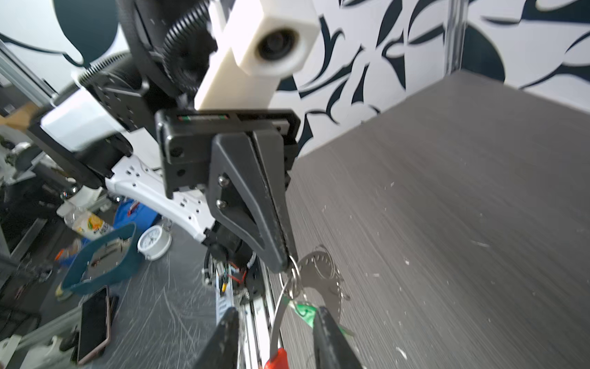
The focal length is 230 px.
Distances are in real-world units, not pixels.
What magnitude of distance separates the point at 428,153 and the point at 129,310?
826 millimetres

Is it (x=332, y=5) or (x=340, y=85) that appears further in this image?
(x=340, y=85)

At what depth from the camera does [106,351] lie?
513 millimetres

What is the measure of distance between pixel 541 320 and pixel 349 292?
248 mm

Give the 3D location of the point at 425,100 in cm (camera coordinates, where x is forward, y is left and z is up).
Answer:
(69.8, -36.9, 22.7)

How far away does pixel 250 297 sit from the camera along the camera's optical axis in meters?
0.481

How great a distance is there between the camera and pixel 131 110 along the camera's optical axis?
223 mm

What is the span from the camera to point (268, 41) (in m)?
0.103

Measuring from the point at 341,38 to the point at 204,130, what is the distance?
637 millimetres

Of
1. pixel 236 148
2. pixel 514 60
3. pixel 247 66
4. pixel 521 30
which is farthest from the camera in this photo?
pixel 514 60

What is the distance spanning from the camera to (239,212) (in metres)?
0.161

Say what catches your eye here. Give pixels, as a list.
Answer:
- green key (303, 311)

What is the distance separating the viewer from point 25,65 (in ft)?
1.522

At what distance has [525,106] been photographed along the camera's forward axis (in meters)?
0.567

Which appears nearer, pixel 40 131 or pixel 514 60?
pixel 40 131

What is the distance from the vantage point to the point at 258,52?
0.105 metres

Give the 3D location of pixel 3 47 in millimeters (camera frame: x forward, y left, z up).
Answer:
(438, 609, 270)

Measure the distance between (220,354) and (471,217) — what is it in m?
0.508
